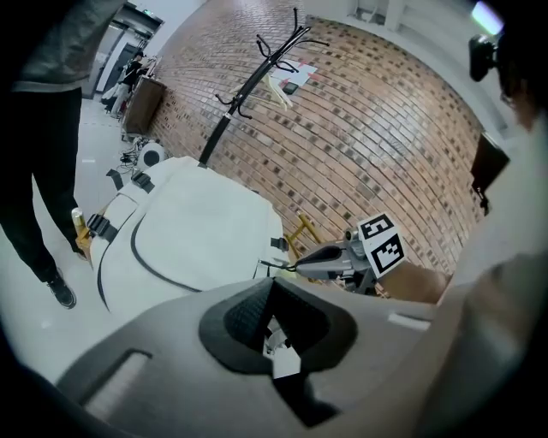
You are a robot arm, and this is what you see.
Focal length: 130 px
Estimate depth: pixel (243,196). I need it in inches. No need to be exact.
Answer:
About 13 inches.
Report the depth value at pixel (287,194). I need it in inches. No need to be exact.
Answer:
I'd estimate 33 inches.
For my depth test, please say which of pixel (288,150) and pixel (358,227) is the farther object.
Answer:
Farther: pixel (288,150)
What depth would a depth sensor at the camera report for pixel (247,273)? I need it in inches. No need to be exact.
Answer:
It's roughly 9 inches from the lens.
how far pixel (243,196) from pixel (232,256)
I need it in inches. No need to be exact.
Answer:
About 6 inches, straight-line.
